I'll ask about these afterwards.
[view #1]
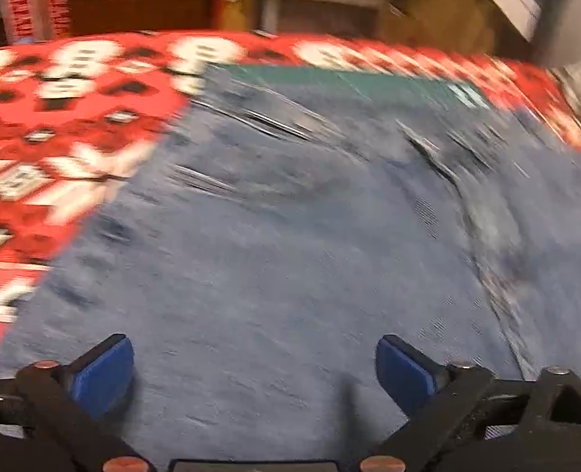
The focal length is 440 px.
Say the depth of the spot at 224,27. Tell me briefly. I'd estimate 121.9 cm.
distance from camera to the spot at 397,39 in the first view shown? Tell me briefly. Roughly 137.6 cm from the viewpoint.
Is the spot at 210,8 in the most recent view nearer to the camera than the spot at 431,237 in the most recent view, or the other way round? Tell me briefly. the spot at 431,237 in the most recent view
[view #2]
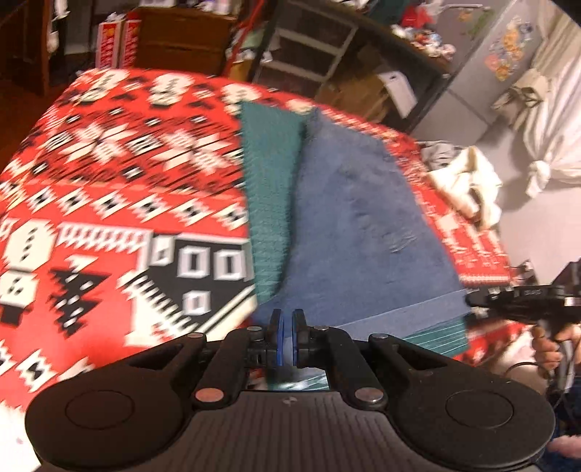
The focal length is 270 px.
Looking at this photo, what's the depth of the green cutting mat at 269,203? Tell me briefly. 29.8 cm from the camera.
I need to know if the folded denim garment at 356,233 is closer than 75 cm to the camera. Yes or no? yes
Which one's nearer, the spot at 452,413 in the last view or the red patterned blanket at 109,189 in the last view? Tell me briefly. The spot at 452,413 in the last view is closest.
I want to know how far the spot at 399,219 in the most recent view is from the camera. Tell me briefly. The depth is 35.7 cm.
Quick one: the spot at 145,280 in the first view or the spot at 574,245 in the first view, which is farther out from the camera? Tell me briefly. The spot at 574,245 in the first view is deeper.
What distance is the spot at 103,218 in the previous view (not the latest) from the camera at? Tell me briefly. That's 23.5 cm.
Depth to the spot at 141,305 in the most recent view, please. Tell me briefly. It's 19.0 cm away.
